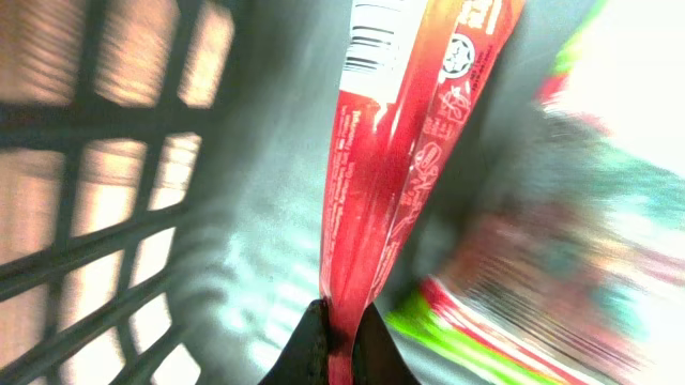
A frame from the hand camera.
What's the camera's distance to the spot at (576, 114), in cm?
It's about 9.4 cm away.
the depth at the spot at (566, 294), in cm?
I'd estimate 10.5 cm.
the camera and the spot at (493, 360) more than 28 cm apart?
No
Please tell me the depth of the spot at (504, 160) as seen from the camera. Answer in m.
Its depth is about 0.105 m.
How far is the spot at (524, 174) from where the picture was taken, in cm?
Roughly 10.2 cm.
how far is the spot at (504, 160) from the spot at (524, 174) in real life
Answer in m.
Close to 0.007 m.
